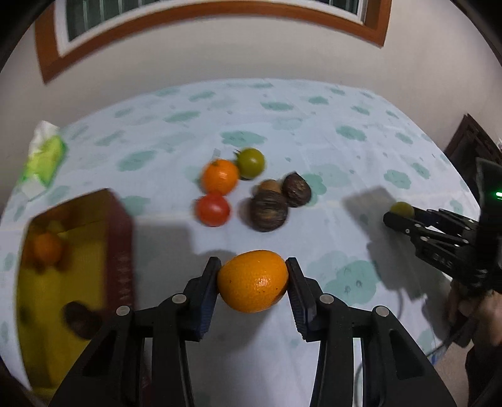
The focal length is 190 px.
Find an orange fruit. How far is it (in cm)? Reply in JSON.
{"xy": [253, 280], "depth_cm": 9.0}
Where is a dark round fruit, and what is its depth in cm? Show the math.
Location: (269, 205)
Opposite edges: (268, 190), (268, 231)
Apparent span = 231 - 190 = 41 px
True span ~ 3.8 cm
Depth = focal length * true span / apparent span = 190 * 3.8 / 41 = 17.6 cm
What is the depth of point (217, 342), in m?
0.128
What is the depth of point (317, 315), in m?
0.069
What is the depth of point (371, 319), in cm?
6.1
